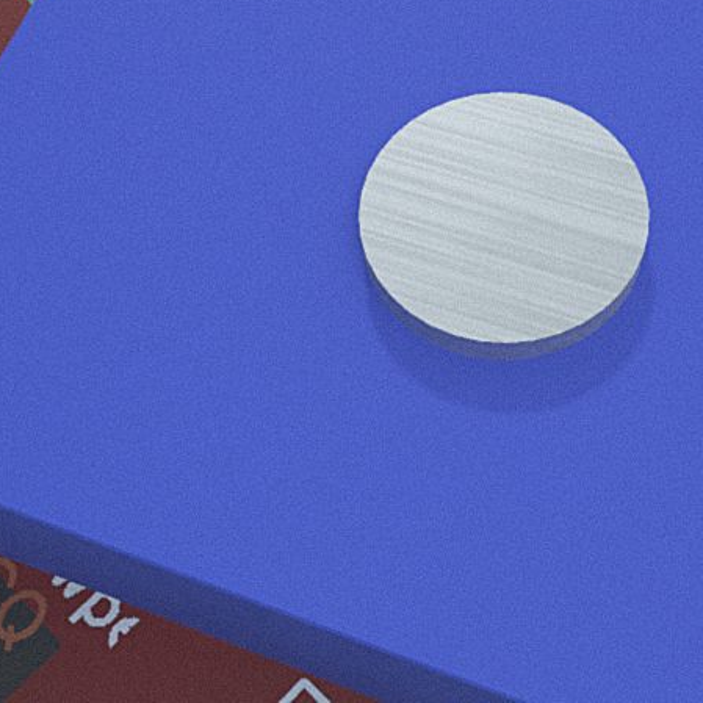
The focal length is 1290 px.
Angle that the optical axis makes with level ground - 65 deg
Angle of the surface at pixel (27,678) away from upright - 90 deg
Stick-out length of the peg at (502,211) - 7 mm
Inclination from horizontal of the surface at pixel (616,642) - 0 deg
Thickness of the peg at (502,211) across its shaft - 50 mm
